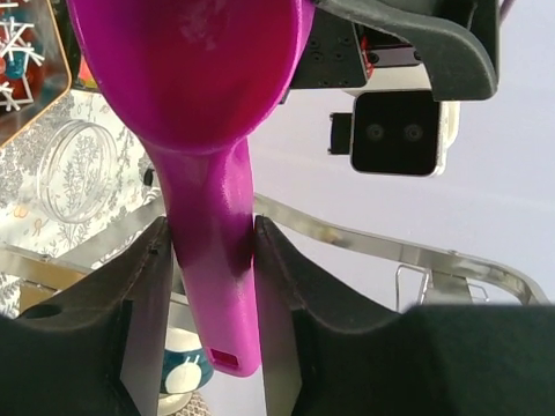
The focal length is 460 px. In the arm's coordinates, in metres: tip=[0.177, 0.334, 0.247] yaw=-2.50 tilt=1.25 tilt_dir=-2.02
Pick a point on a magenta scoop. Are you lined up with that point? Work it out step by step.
Magenta scoop: at (192, 14)
Where the gripper would land if lowered straight down: left of the image
Offset right in the image ~ -0.028 m (measured in the arm's xy plane; from this camera angle, the point appears right of the landing spot)
Offset up in the image ~ 0.068 m
Image right, in the arm's axes = (cos(yaw), sin(yaw)) = (cos(-2.50), sin(-2.50)) = (-0.801, -0.598)
Image up, in the arm's axes = (-sin(yaw), cos(yaw)) = (0.598, -0.801)
Move = offset right * image right + offset up * image up = -0.028 * (-0.801, -0.598) + 0.068 * (0.598, -0.801) = (0.063, -0.038) m
Target = tip + move = (0.177, 0.334) + (0.063, -0.038) = (0.240, 0.296) m
Distance to move = sqrt(0.063**2 + (-0.038)**2) = 0.074 m
Lined up (within 0.02 m)? 0.074 >= 0.02, so no
